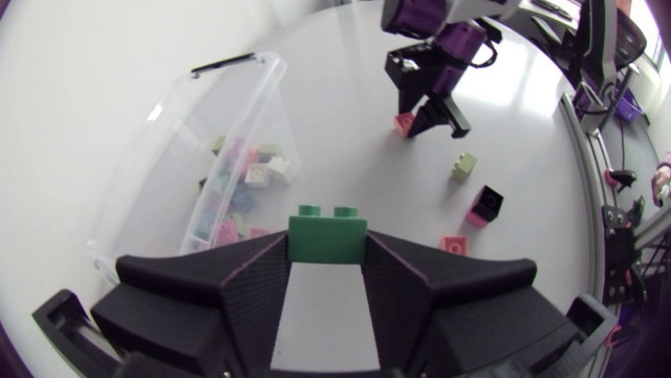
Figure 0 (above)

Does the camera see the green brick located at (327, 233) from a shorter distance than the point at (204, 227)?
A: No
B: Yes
B
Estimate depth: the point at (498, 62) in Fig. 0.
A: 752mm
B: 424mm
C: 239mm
B
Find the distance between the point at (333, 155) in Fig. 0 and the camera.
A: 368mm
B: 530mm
A
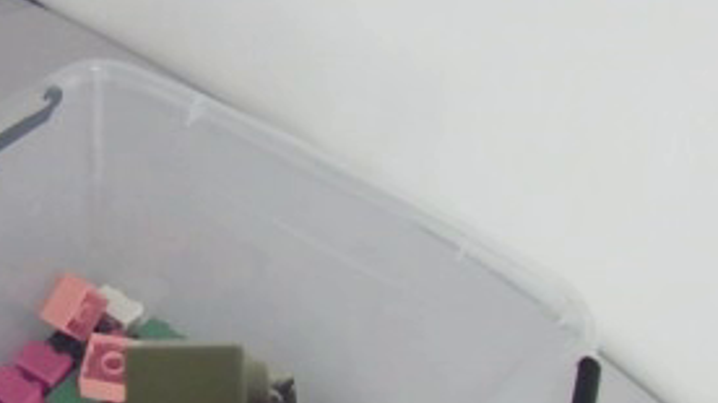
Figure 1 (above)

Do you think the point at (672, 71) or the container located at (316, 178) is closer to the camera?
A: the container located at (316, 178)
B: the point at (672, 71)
A
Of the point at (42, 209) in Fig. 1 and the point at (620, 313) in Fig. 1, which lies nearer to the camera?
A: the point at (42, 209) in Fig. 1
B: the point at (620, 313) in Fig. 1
A
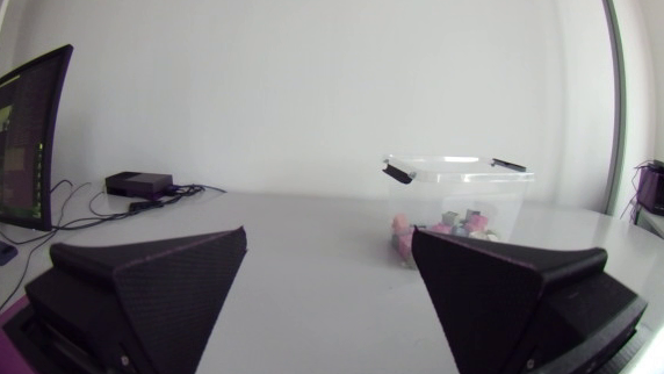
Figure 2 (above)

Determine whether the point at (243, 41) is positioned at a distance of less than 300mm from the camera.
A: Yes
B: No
B
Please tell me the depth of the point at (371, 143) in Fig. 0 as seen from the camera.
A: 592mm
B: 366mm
B
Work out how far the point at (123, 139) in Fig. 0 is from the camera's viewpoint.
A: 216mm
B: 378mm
B
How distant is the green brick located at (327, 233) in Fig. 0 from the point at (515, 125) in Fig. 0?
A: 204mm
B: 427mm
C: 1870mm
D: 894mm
B
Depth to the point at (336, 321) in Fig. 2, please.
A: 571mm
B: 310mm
B
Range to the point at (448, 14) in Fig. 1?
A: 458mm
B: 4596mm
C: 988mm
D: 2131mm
A
